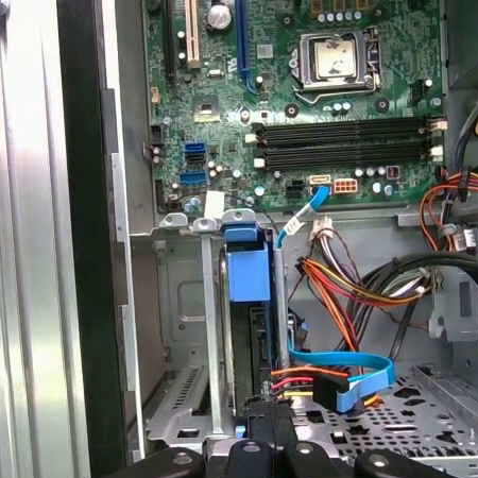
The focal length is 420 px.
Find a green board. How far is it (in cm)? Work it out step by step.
Pixel: (408, 23)
Edge pixels: (151, 107), (442, 100)
Size in the image = √((442 − 151)² + (107 − 100)²) = 291 px
Actual size ≈ 24.7 cm
Distance = focal length × actual size / size in the image = 420 × 24.7 / 291 = 35.6 cm
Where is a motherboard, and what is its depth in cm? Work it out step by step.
Pixel: (283, 98)
Edge pixels: (150, 107), (443, 101)
Size in the image = √((443 − 150)² + (107 − 101)²) = 293 px
Actual size ≈ 24.9 cm
Distance = focal length × actual size / size in the image = 420 × 24.9 / 293 = 35.7 cm
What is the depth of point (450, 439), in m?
0.253
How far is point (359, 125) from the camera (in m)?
0.350
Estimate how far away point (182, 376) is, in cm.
34.8
